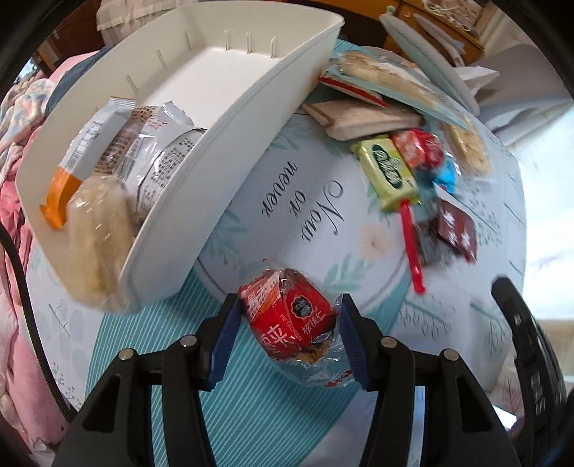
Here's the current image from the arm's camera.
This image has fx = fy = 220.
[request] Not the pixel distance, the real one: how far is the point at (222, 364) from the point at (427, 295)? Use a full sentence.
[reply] The Euclidean distance from the point at (222, 364) to the point at (427, 295) measures 16 centimeters.
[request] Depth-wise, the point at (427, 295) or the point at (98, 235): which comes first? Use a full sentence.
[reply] Between the point at (427, 295) and the point at (98, 235), the one that comes first in depth is the point at (98, 235).
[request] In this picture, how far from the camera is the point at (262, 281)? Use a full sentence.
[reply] From where the picture was taken, the point at (262, 281) is about 10 centimeters away.
